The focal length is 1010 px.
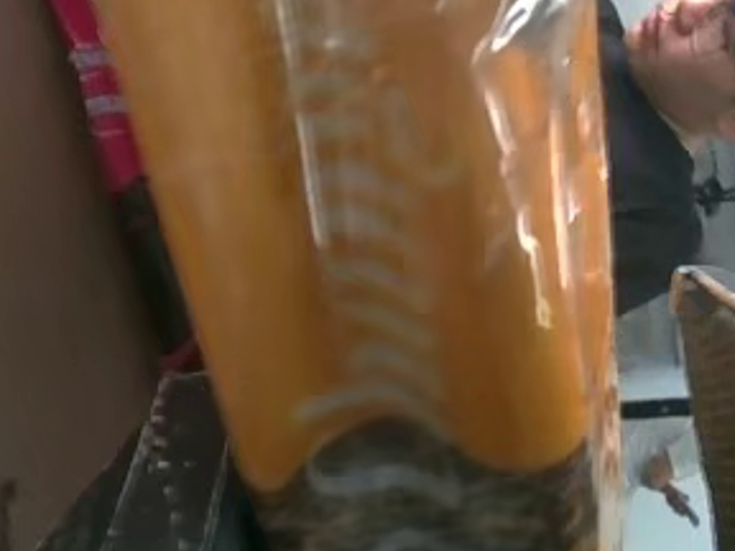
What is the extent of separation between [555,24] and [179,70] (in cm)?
2.2

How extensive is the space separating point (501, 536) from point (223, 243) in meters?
0.026

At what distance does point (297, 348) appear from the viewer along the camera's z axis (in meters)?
0.061

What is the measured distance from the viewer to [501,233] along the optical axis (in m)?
0.059

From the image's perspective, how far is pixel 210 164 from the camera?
2.34 inches

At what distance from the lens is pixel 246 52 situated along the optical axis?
0.057m

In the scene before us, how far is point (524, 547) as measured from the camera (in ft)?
0.214

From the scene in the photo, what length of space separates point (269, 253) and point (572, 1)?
2.4cm

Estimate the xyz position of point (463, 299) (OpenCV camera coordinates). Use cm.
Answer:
(0.6, 0.1, 5.9)

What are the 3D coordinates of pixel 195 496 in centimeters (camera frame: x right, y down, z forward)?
(-1.1, 1.4, 6.6)

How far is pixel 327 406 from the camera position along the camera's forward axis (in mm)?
62

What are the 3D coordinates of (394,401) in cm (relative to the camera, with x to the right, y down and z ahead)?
(0.2, 0.8, 6.1)

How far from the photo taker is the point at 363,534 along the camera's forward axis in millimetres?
65

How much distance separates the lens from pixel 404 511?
0.211 ft

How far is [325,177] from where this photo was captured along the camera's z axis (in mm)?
58

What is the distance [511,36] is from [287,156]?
0.015 m
